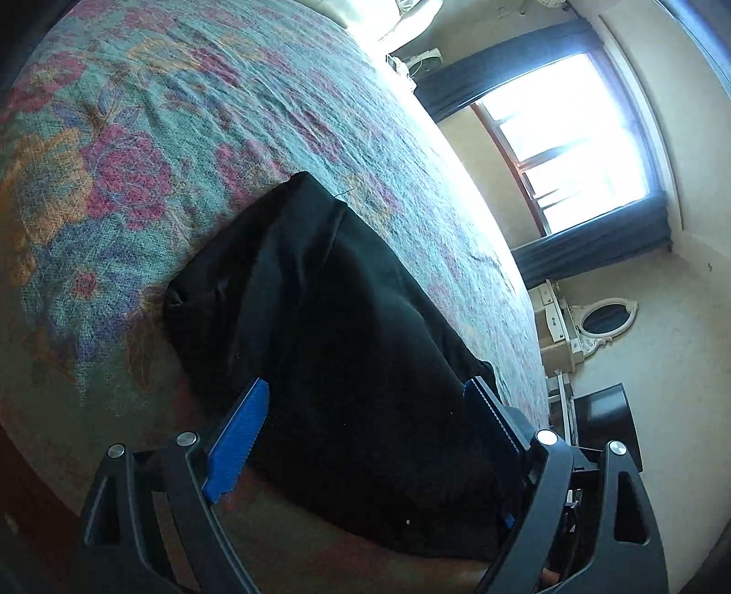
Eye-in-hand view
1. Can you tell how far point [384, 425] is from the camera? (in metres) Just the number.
0.136
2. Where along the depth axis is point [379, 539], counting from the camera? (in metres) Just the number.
0.129
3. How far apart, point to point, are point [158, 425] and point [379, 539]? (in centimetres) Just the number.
14.1
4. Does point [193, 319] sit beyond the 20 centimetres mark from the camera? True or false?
false
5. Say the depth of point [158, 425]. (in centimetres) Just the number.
7.7
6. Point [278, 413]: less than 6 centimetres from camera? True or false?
false
